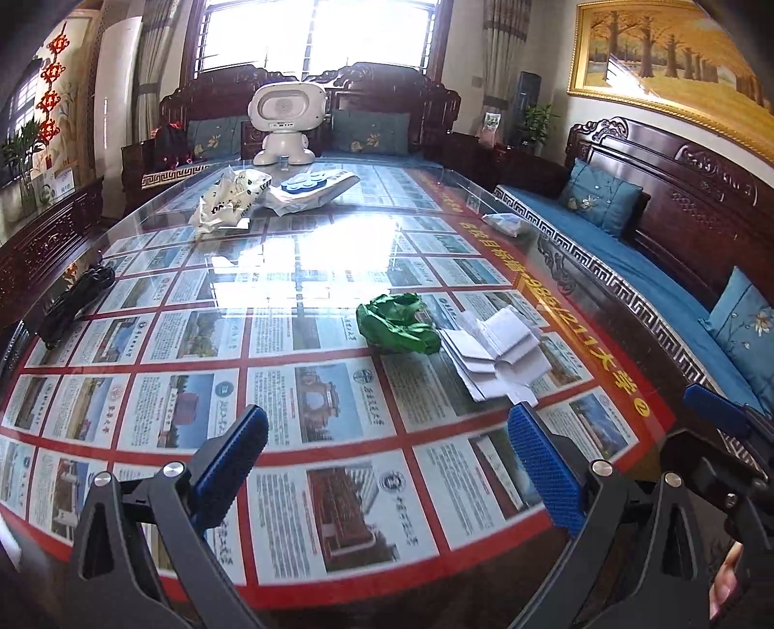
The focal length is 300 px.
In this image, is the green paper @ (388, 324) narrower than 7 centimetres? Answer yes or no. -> yes
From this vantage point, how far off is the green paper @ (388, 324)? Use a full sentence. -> The green paper @ (388, 324) sits 8.5 inches from the camera.
